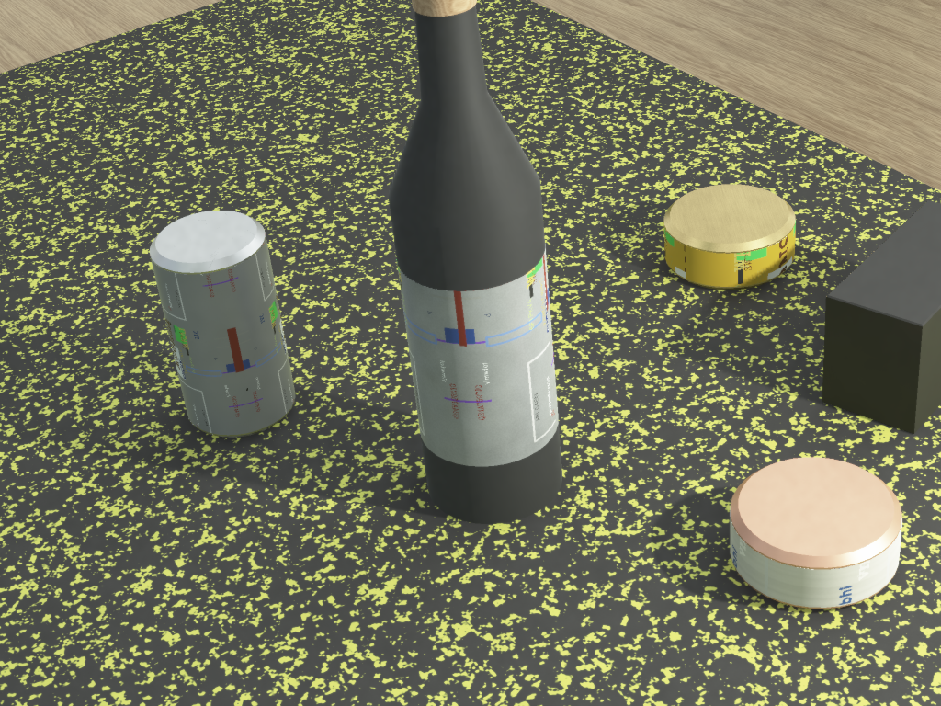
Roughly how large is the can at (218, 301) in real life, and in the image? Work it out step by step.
Physical size ≈ 13.3 cm
Opposite edges: (201, 213), (245, 434)
Size in pixels = sqrt((245 - 201)^2 + (434 - 213)^2) = 225 px
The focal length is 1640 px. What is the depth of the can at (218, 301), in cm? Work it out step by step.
Depth = focal length * physical size / size in pixels = 1640 * 13.3 / 225 = 96.9 cm
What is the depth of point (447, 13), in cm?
74.7
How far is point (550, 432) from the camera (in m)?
0.878
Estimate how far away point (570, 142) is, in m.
1.246
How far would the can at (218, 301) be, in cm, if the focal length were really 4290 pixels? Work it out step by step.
Depth = focal length * physical size / size in pixels = 4290 * 13.3 / 225 = 253.6 cm
